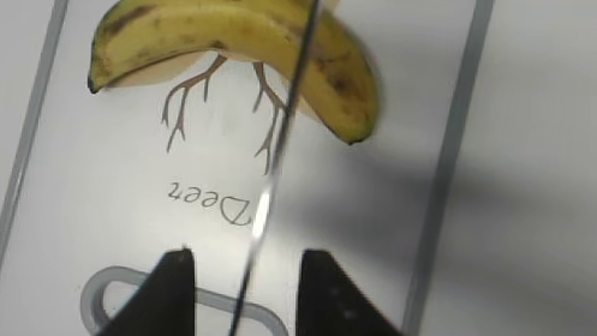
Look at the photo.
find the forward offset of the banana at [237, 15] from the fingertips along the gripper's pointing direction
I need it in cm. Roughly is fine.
The banana at [237, 15] is 17cm ahead.
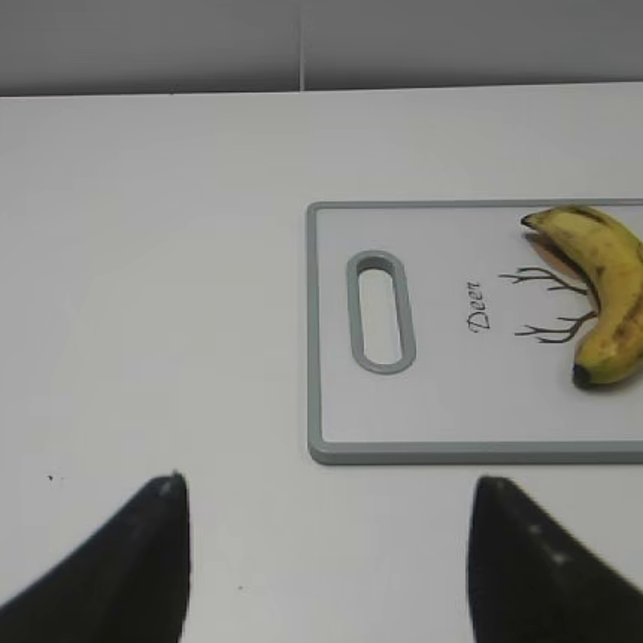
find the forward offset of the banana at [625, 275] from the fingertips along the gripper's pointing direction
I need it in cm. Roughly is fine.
The banana at [625, 275] is 33cm ahead.
